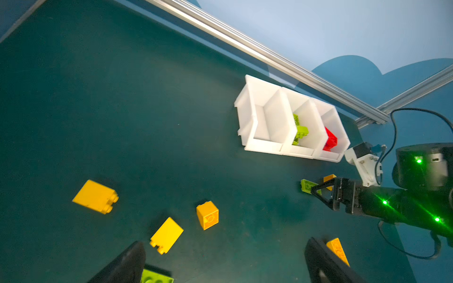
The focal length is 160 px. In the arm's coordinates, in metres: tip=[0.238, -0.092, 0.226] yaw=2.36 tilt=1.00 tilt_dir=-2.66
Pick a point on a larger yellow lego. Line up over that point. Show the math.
Larger yellow lego: at (96, 197)
Where the gripper would land: (174, 234)
Offset right in the image ≈ -0.113 m
Offset up in the image ≈ 0.046 m
Image right, in the arm's axes = (cos(yaw), sin(yaw)) = (cos(2.36), sin(2.36)) = (-0.710, 0.704)
Image up, in the arm's axes = (-sin(yaw), cos(yaw)) = (-0.704, -0.710)
Move = offset right · image right + offset up · image up = -0.113 · (-0.710, 0.704) + 0.046 · (-0.704, -0.710) = (0.048, -0.112) m
New position = tip + move = (0.238, -0.092) + (0.048, -0.112) = (0.286, -0.204) m
Distance to move = √(0.048² + (-0.112)²) = 0.122 m
Lined up already (within 0.02 m)? 0.122 ≥ 0.02, so no
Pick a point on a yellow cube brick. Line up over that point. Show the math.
Yellow cube brick: at (206, 209)
Where the gripper would land: (174, 234)
Offset right in the image ≈ 0.054 m
Offset up in the image ≈ 0.037 m
Image right, in the arm's axes = (cos(yaw), sin(yaw)) = (cos(2.36), sin(2.36)) = (-0.710, 0.704)
Image up, in the arm's axes = (-sin(yaw), cos(yaw)) = (-0.704, -0.710)
Move = offset right · image right + offset up · image up = 0.054 · (-0.710, 0.704) + 0.037 · (-0.704, -0.710) = (-0.064, 0.012) m
New position = tip + move = (0.238, -0.092) + (-0.064, 0.012) = (0.174, -0.080) m
Distance to move = √((-0.064)² + 0.012²) = 0.065 m
Lined up already (within 0.02 m)? 0.065 ≥ 0.02, so no
